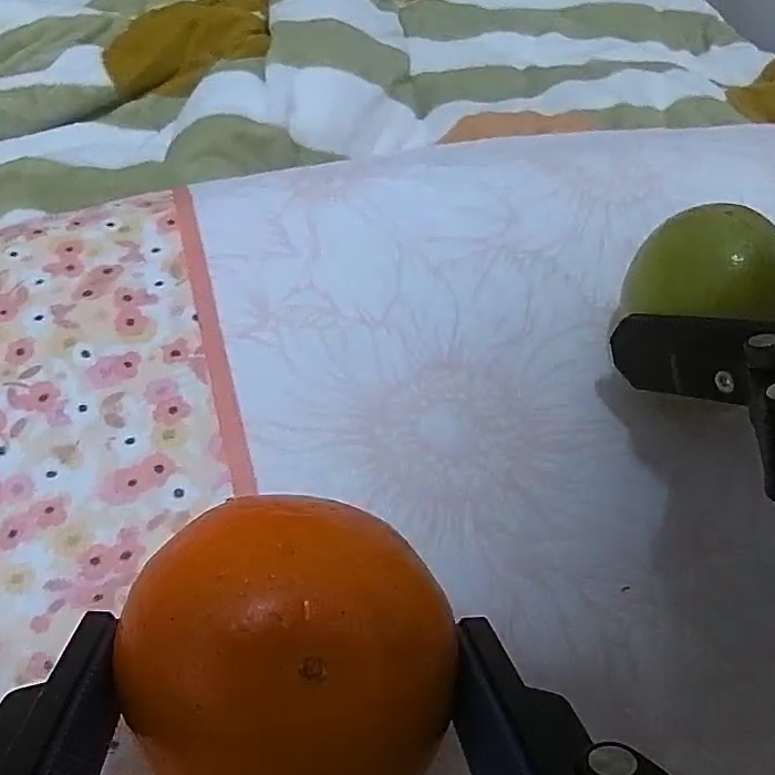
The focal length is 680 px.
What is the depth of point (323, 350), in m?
0.18
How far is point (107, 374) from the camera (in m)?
0.17
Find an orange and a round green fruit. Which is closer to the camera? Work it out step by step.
Orange: pixel (283, 644), depth: about 8.9 cm
Round green fruit: pixel (714, 259), depth: about 13.7 cm
Compare the depths: 8.9 < 13.7
Closer: orange
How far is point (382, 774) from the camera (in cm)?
9.2
